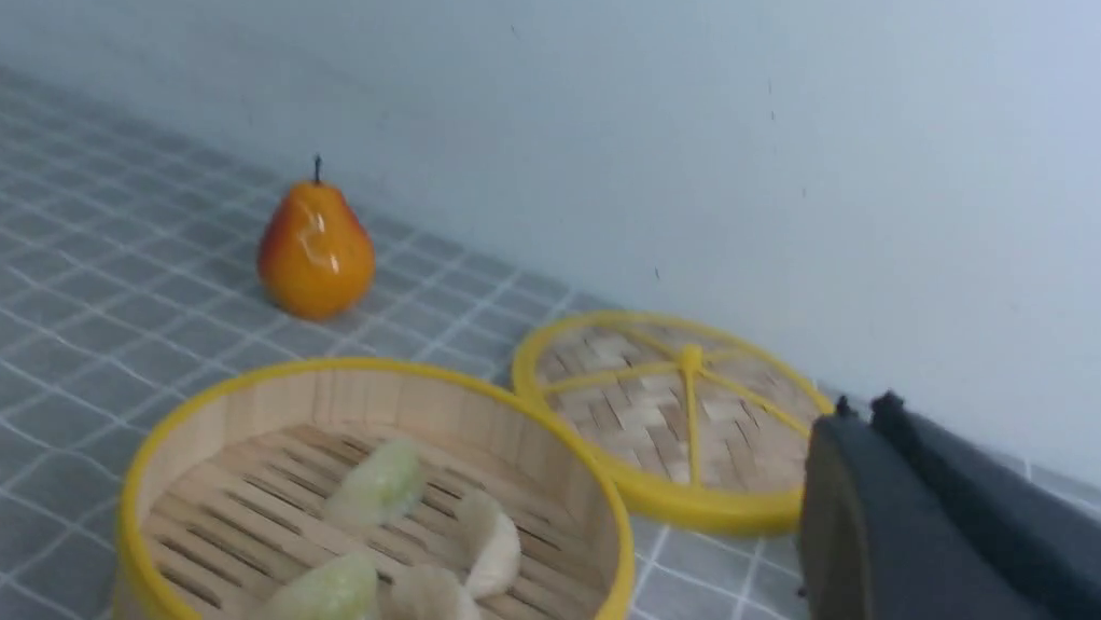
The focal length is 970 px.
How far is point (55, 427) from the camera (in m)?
0.564
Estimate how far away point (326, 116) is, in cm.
79.8
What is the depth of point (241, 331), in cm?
68.7
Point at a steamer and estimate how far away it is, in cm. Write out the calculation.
Pixel: (204, 446)
Edge pixels: (123, 488), (613, 488)
Apparent size = 613 - 123 = 490 px
Actual size ≈ 22.1 cm
Depth = focal length * actual size / apparent size = 970 * 22.1 / 490 = 43.7 cm
